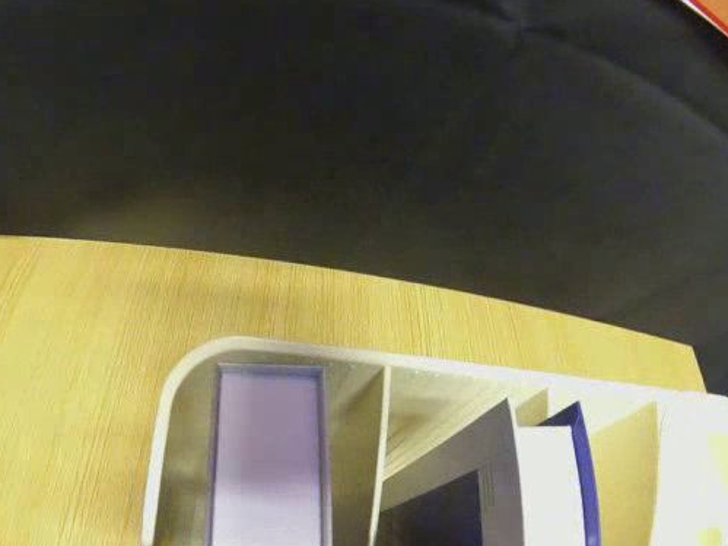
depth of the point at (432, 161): 280 mm
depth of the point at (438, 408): 220 mm
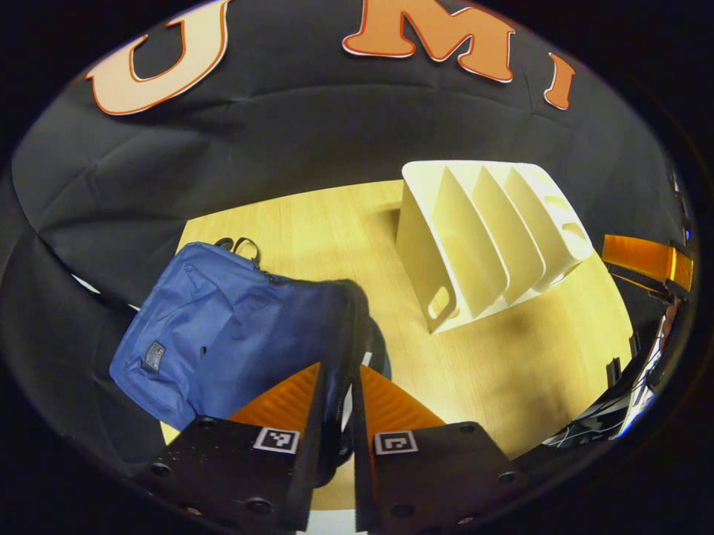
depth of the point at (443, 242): 450 mm
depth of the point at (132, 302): 579 mm
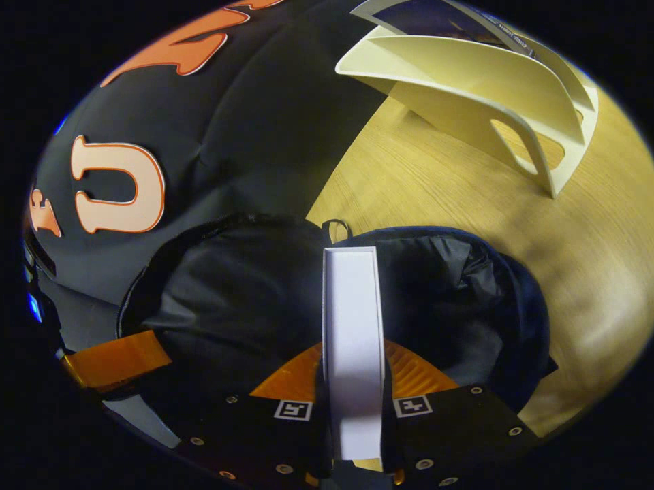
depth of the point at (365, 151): 420 mm
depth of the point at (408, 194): 309 mm
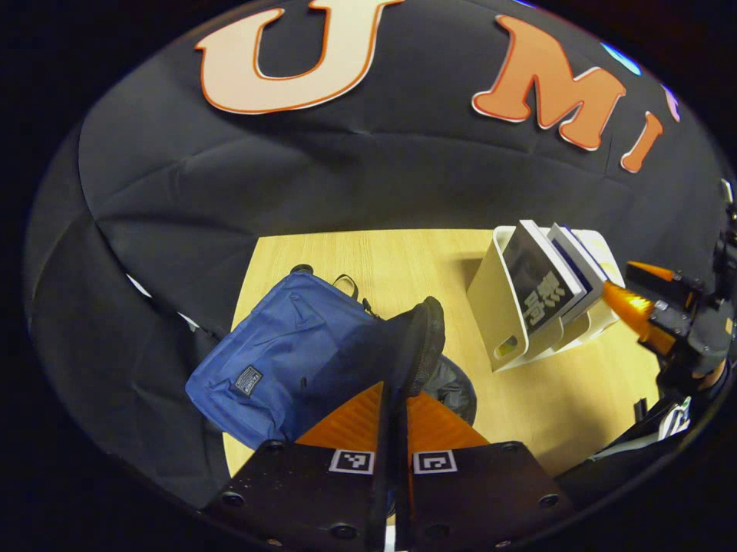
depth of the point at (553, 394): 337 mm
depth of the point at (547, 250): 295 mm
